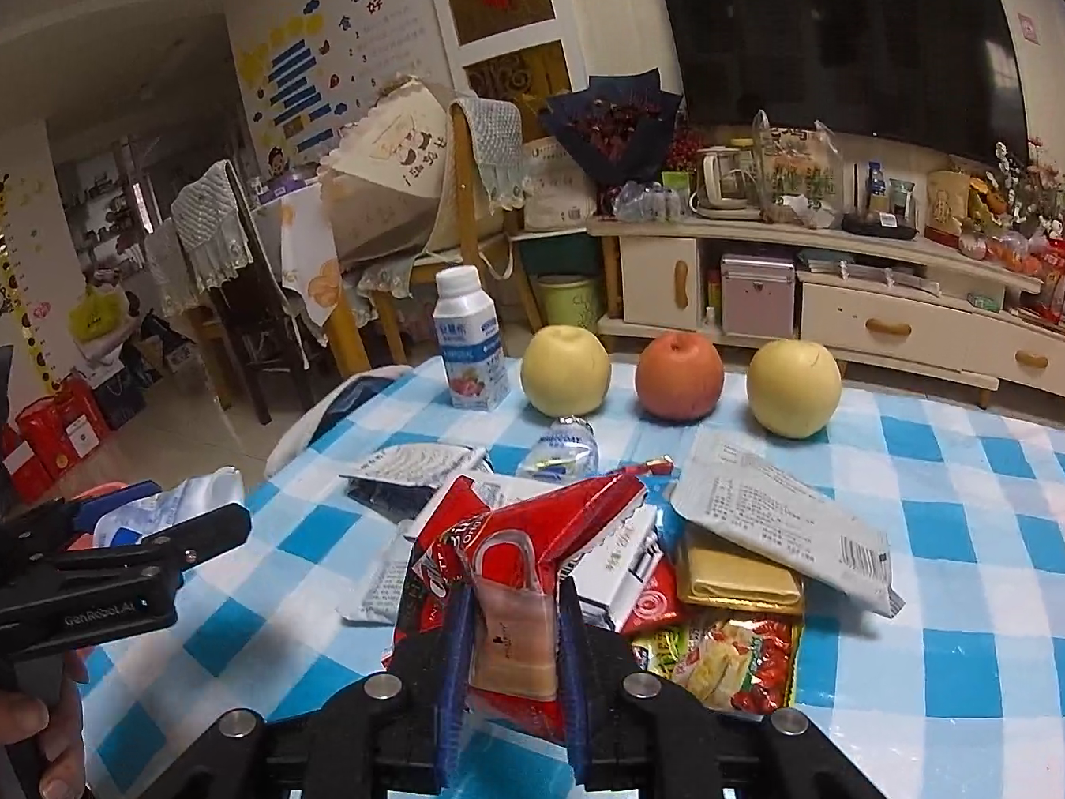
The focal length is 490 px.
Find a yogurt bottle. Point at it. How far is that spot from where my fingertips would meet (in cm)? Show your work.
Where the fingertips would meet: pixel (516, 604), depth ≈ 12.9 cm
Yogurt bottle: pixel (464, 317), depth ≈ 41.2 cm
Ahead = object depth - fingertip depth = 41.2 - 12.9 = 28.3 cm
Right of the fingertips ≈ -4.3 cm
Down from the fingertips ≈ -17.2 cm
Straight-line distance = sqrt(ahead^2 + right^2 + down^2) = sqrt(28.3^2 + (-4.3)^2 + (-17.2)^2) = 33.4 cm
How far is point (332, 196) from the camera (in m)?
1.176
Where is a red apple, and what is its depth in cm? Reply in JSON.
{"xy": [679, 377], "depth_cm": 36.0}
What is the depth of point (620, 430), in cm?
39.5
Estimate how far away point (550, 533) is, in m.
0.118
